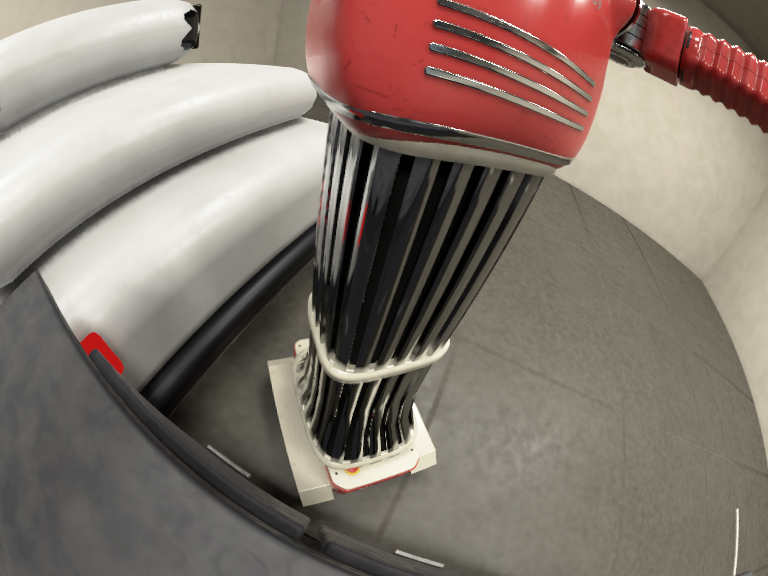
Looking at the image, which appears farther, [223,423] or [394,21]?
[223,423]

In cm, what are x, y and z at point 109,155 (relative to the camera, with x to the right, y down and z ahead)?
(-68.9, -33.3, 47.3)

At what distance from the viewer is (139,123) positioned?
0.53m

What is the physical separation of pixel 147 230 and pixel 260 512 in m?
0.67

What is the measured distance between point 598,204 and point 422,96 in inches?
209.07

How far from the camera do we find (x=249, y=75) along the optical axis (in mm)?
855

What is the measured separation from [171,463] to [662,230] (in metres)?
6.44

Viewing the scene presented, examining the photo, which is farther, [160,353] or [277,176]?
[277,176]

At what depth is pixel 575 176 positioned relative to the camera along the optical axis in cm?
406.8

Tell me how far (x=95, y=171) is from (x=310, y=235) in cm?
83.2

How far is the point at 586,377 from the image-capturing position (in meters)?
1.44

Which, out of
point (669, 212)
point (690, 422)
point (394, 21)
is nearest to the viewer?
point (394, 21)

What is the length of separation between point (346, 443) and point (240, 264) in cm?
60.8

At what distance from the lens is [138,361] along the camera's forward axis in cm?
55.3

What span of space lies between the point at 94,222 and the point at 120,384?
0.57 m

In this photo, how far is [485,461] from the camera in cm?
103.5

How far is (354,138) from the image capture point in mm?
246

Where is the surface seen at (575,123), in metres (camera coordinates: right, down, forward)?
(0.192, -0.165, 0.226)

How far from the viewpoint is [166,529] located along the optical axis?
0.469 feet

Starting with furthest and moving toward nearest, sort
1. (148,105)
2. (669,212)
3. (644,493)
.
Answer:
(669,212) → (644,493) → (148,105)

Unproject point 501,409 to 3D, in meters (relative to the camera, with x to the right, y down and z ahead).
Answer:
(0.536, 0.554, 1.218)

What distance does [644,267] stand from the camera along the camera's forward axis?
9.261ft
